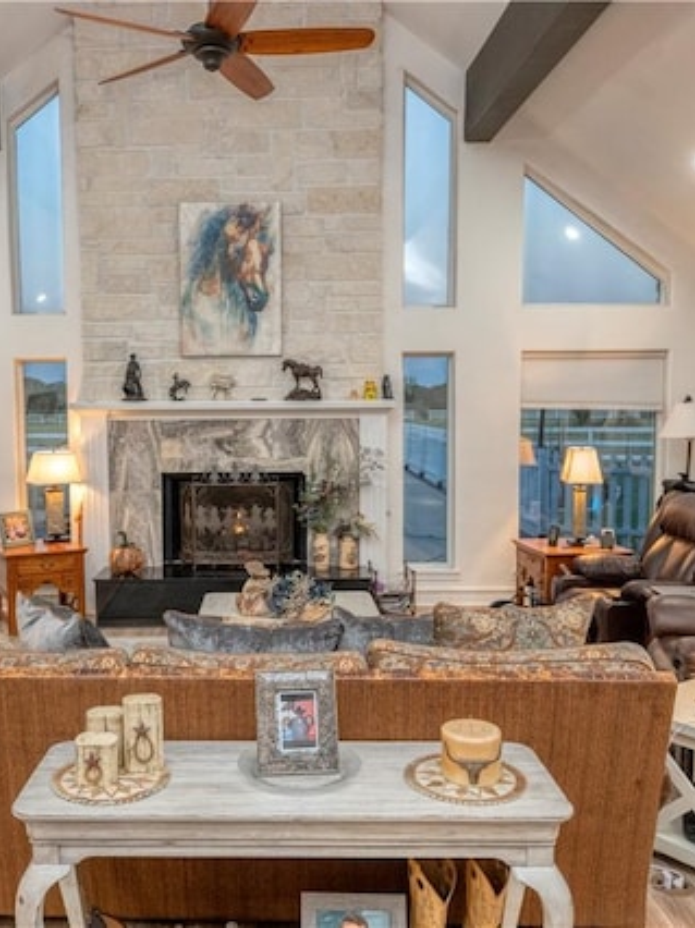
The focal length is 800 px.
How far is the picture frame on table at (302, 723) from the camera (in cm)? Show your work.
Endpoints: (296, 670), (296, 776)
Actual size ≈ 27.7 cm
Size in the image = 776 - 670 = 106 px
Depth = focal length · actual size / size in the image = 800 · 27.7 / 106 = 209.1 cm
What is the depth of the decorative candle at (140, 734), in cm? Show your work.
Endpoints: (142, 693), (143, 775)
Actual size ≈ 21.7 cm
Size in the image = √((143 - 142)² + (775 - 693)²) = 82 px
Depth = focal length · actual size / size in the image = 800 · 21.7 / 82 = 211.7 cm
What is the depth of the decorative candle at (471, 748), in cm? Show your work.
Endpoints: (471, 718), (471, 786)
Actual size ≈ 17.1 cm
Size in the image = 786 - 718 = 68 px
Depth = focal length · actual size / size in the image = 800 · 17.1 / 68 = 201.2 cm
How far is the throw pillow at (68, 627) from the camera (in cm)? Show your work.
Endpoints: (17, 640), (106, 640)
Actual size ≈ 31.6 cm
Size in the image = 106 - 17 = 89 px
Depth = focal length · actual size / size in the image = 800 · 31.6 / 89 = 284.0 cm
